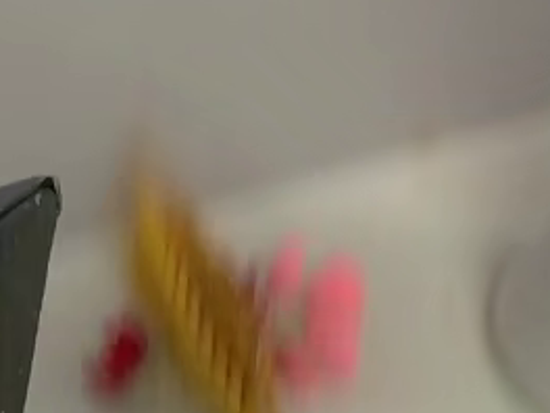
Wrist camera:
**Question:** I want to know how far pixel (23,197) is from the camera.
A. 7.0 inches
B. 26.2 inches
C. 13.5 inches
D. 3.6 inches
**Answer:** D

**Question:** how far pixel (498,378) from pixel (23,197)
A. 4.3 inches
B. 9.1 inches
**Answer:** B

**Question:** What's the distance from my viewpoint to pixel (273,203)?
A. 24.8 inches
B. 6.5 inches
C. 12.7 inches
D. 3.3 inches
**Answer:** C

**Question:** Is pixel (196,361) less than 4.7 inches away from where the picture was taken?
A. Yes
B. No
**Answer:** B

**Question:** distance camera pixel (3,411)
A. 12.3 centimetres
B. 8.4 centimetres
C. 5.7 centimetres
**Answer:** B

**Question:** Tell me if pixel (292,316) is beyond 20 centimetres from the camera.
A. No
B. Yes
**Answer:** B

